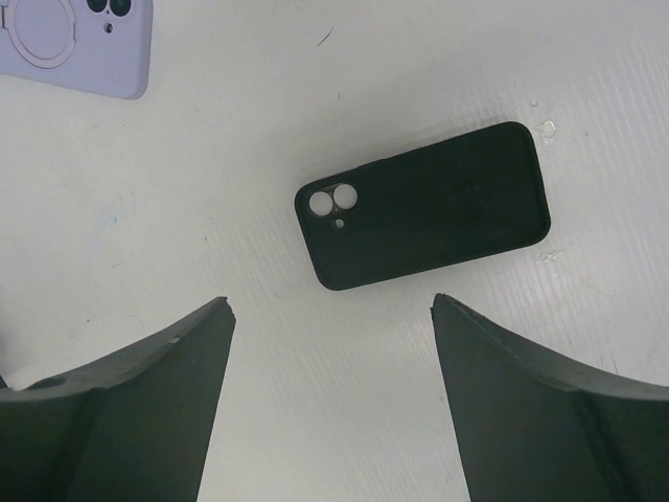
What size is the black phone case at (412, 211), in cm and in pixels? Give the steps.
Actual size ≈ 15.2 cm
Endpoints: (305, 241), (540, 177)
Apparent size = √((540 - 305)² + (241 - 177)²) = 244 px
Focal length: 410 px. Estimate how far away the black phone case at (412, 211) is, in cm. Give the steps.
Depth = focal length · actual size / apparent size = 410 · 15.2 / 244 = 25.5 cm
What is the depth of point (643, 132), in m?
0.23
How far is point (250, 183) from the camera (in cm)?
28.5
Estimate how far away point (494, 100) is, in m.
0.24
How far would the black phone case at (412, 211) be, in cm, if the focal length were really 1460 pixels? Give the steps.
Depth = focal length · actual size / apparent size = 1460 · 15.2 / 244 = 91.0 cm
